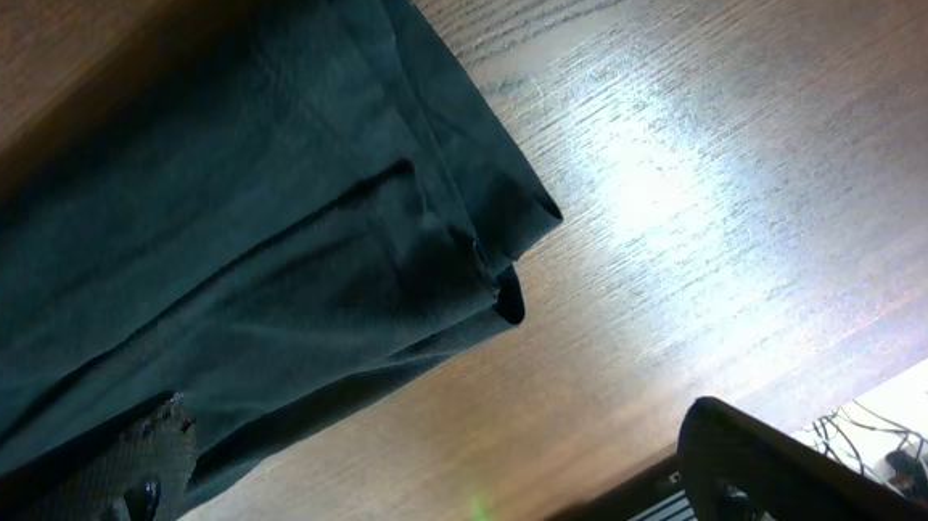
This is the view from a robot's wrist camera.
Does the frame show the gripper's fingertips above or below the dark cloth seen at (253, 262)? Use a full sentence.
The gripper's fingertips appear below the dark cloth seen at (253, 262) in the frame.
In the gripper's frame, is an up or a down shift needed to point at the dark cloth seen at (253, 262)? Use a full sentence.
In the gripper frame, pointing straight at the dark cloth seen at (253, 262) requires the gripper to move down.
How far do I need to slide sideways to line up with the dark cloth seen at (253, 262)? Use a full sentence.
Relative to the jaws, the side-to-side position of the dark cloth seen at (253, 262) is 2.8 in left.
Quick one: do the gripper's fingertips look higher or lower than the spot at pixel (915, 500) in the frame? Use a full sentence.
In the frame, the gripper's fingertips appear higher than the spot at pixel (915, 500).
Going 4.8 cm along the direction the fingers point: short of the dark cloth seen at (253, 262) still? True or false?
True
